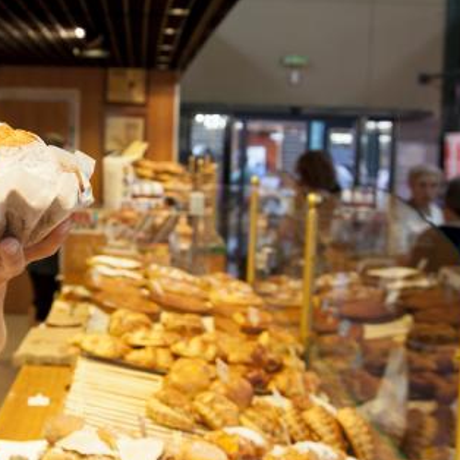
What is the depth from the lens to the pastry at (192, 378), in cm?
199.7
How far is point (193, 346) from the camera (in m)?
2.24
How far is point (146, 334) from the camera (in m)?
2.35
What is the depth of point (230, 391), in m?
1.94
